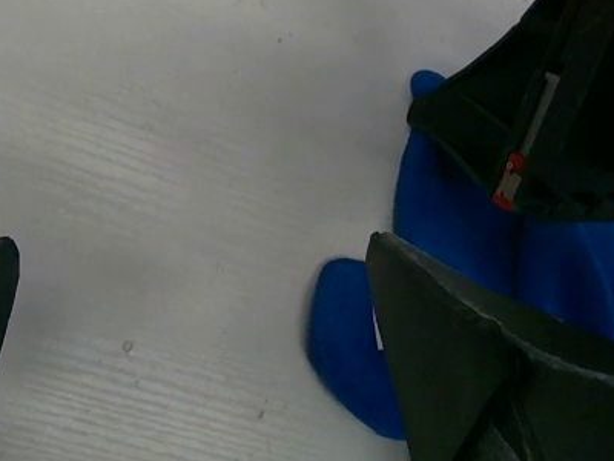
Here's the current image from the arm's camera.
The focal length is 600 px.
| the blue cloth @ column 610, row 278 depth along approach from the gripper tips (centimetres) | 5.4 |
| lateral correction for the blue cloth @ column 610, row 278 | right |
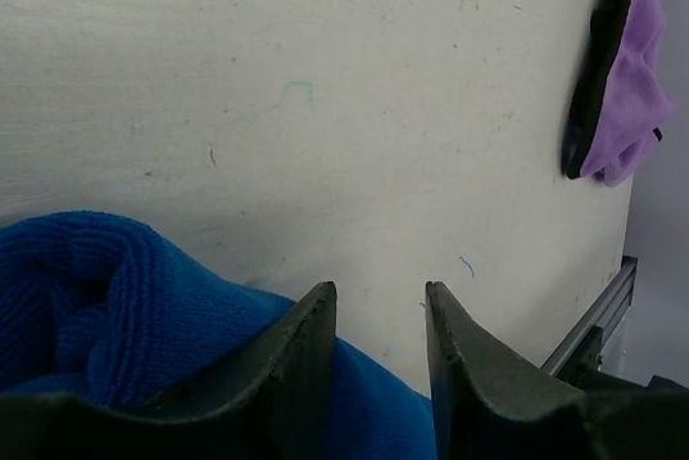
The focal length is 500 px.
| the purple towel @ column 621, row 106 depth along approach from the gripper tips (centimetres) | 21.9 |
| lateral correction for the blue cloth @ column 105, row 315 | left |
